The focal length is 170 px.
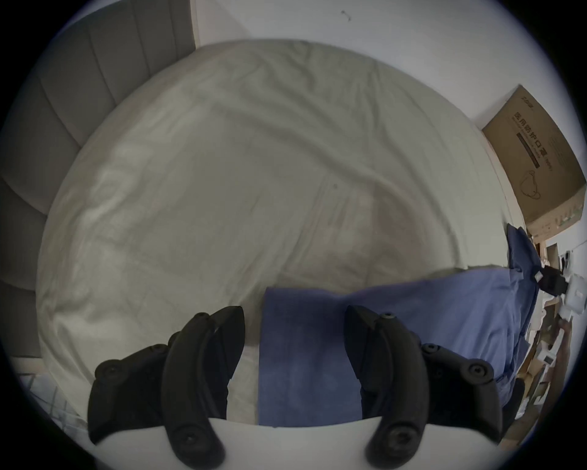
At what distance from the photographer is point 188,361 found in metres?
0.05

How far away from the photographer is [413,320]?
123mm

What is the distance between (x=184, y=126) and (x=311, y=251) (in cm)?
20.0

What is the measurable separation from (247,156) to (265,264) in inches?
3.81

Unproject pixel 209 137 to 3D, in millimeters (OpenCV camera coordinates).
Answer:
(-86, -100, 146)

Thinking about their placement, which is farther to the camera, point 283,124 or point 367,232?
point 283,124

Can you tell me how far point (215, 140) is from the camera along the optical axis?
14.6 cm

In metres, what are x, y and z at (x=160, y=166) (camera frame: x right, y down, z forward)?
(-0.132, -0.069, 0.131)

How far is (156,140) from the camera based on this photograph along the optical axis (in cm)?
14.3

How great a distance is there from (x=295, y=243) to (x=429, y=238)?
13.1 cm

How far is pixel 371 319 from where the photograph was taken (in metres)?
0.09

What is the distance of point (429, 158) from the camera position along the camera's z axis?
0.18 metres

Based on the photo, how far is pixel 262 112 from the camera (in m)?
0.17

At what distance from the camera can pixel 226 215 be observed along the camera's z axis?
12.2 centimetres

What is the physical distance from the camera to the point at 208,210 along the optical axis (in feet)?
0.40

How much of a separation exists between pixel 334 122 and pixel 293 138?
6.2 cm

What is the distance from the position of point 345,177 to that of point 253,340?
14.7 cm

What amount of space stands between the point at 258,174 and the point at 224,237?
0.06 meters

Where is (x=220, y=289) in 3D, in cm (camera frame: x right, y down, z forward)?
(-4.8, 3.5, 10.5)

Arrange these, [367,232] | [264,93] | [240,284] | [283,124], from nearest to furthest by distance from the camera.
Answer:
[240,284], [367,232], [283,124], [264,93]

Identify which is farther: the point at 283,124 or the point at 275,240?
the point at 283,124

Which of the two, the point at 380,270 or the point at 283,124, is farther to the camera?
the point at 283,124

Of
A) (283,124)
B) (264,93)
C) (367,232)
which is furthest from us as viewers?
(264,93)
